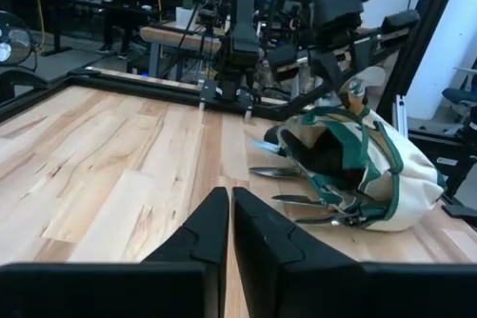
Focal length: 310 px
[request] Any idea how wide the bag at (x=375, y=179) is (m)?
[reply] About 0.127 m.
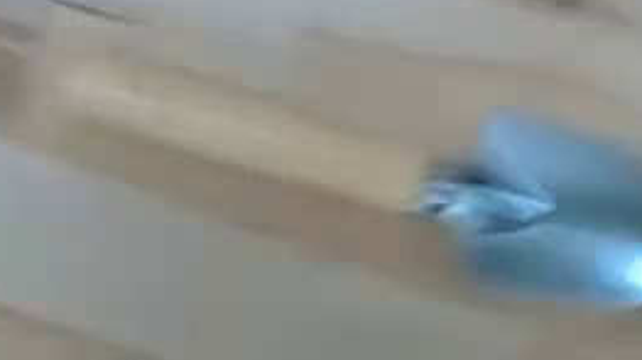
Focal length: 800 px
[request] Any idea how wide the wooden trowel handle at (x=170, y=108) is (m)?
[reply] About 0.019 m.
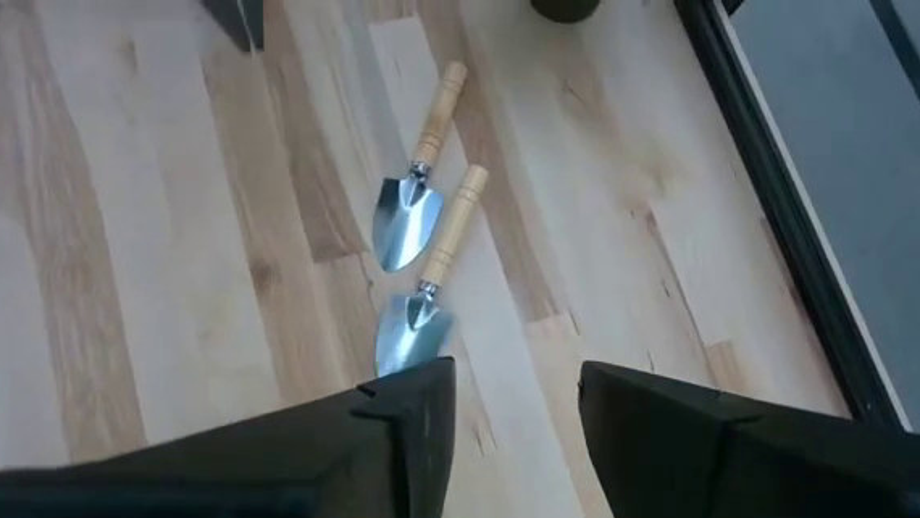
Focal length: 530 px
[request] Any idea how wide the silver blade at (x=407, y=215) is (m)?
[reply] About 0.043 m.
